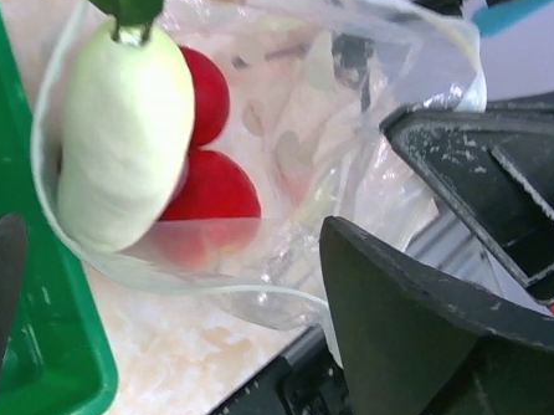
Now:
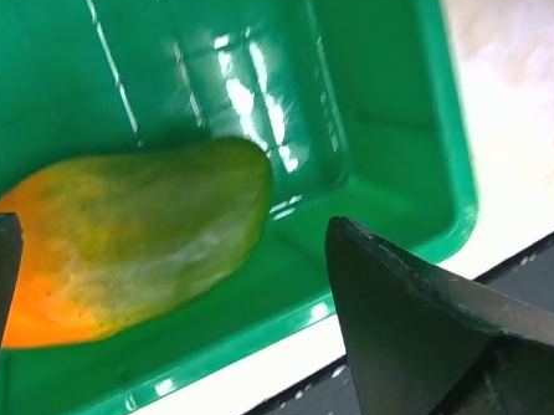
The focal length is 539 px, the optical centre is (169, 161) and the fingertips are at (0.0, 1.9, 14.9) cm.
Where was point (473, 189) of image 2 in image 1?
[111, 362]
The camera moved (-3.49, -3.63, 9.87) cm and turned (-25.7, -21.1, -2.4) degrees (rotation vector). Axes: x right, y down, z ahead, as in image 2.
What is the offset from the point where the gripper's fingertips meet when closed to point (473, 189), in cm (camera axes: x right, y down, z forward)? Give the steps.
In image 1: (111, 362)
Lens distortion: small
With the camera's turn undone = (111, 362) rotated by (25.7, 21.1, 2.4) degrees = (311, 113)
Shift in x = 311 - 473 = -162 px
Pixels from centre = 311 - 169 = 142 px
Depth = (focal length · move right - pixels from centre · move ahead) / shift = (539 · (-3.49) - 142 · 9.87) / (-162) = (-1881.11 - 1401.54) / (-162) = -3282.65 / (-162) = 20.3 cm
Right of the camera = (x - centre x) · depth / focal length = (473 - 169) · 20.3 / 539 = 11.4 cm
Down from the camera = (y - centre y) · depth / focal length = (189 - 161) · 20.3 / 539 = 1.1 cm
Offset = (right, down, depth) - fingertips = (11.4, 1.1, 20.3) - (0.0, 1.9, 14.9) = (11.4, -0.8, 5.4) cm
Between the fingers? no
